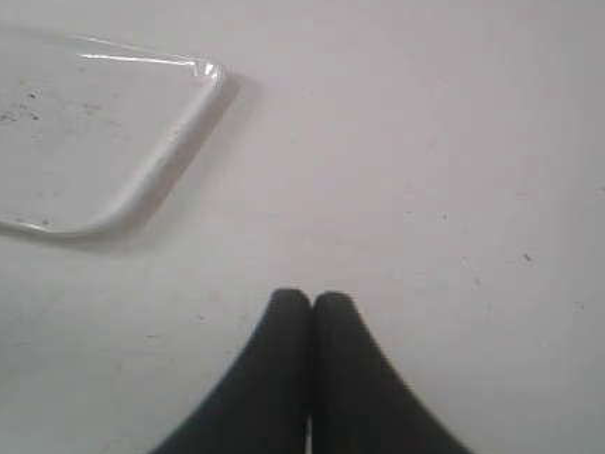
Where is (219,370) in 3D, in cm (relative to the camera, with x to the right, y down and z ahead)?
(-3.4, 5.8, 29.3)

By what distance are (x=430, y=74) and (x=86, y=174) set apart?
0.813ft

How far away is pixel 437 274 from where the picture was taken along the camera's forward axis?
338 millimetres

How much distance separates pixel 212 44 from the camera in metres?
0.51

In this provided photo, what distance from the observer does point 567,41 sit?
538 mm

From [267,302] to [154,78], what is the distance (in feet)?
0.70

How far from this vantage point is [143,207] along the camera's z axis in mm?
366

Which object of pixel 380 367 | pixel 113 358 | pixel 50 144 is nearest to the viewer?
pixel 380 367

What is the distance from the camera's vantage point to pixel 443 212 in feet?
1.23

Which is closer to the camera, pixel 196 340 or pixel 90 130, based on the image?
pixel 196 340

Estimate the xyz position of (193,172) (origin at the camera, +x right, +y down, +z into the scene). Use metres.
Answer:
(-0.061, -0.031, 0.391)

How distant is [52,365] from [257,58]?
10.98 inches

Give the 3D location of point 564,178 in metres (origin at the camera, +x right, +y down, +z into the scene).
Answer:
(0.152, -0.028, 0.402)

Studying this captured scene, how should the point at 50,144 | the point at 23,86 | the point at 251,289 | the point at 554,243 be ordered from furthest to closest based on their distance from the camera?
the point at 23,86 > the point at 50,144 > the point at 554,243 > the point at 251,289

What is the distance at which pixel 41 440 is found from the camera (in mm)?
268

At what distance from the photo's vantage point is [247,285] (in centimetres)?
32.8

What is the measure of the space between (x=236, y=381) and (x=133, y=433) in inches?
7.87

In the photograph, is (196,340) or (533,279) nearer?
(196,340)

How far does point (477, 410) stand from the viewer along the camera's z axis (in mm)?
285

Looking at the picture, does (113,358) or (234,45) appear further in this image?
(234,45)

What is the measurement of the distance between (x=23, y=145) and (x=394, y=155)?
215 mm

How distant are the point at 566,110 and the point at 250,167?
219mm

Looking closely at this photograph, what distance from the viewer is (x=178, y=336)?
1.002ft
